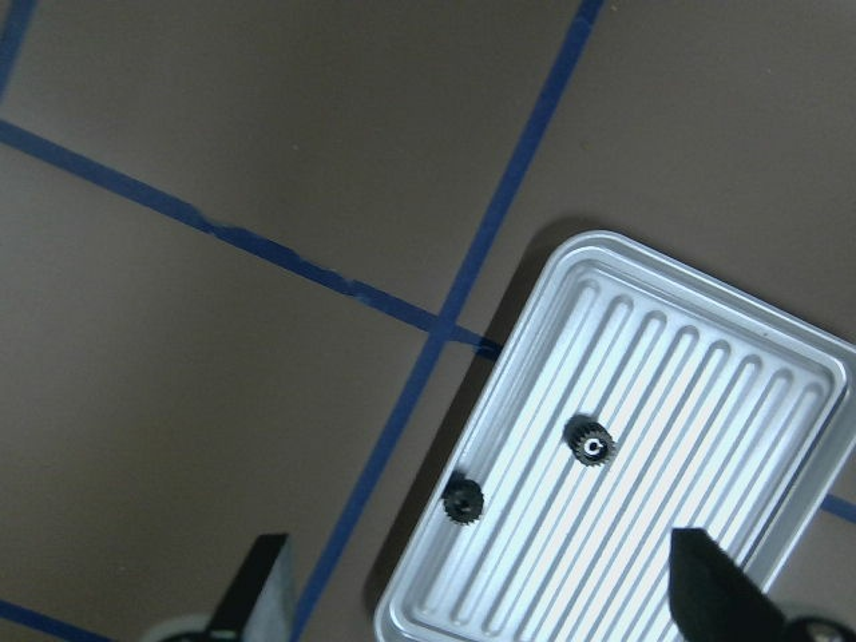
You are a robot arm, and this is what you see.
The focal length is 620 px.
Question: How far ahead of your fingertips is the small black bearing gear at (462,495), counting only the way the gripper faces? Roughly is fine.
Answer: 0.16 m

Question: Is the arm lined up on the small black bearing gear at (462,495), give or take 0.03 m? True or false?
Answer: False

